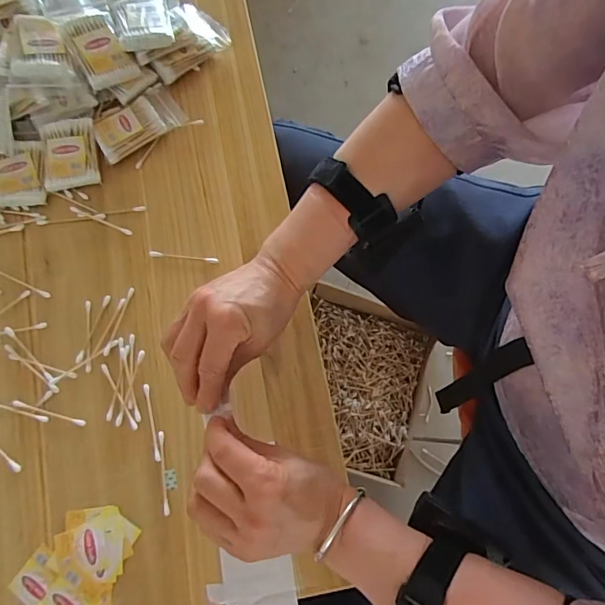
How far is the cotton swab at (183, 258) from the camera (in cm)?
47.5
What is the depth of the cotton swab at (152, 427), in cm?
43.1
